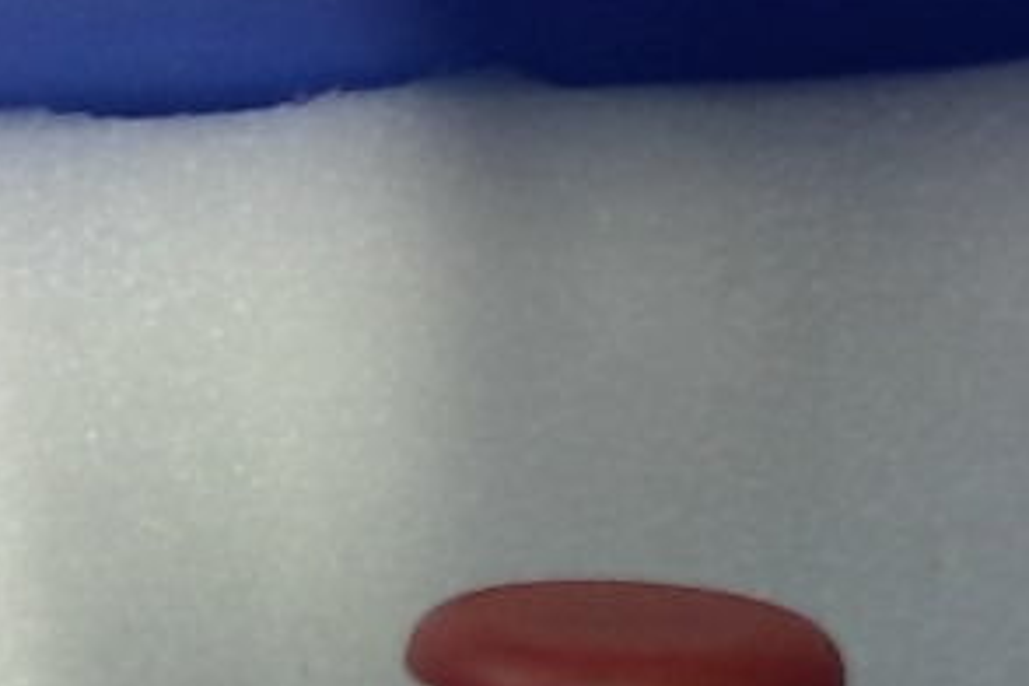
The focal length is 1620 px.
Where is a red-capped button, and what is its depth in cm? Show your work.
Pixel: (642, 659)
Opposite edges: (407, 661), (841, 661)
Span in pixels = 841 - 407 = 434 px
Real span ≈ 3.9 cm
Distance = focal length * real span / span in pixels = 1620 * 3.9 / 434 = 14.6 cm
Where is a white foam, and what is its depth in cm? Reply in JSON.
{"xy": [138, 414], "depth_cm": 17.8}
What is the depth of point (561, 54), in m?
0.173
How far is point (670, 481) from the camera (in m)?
0.178
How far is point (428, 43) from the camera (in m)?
0.171
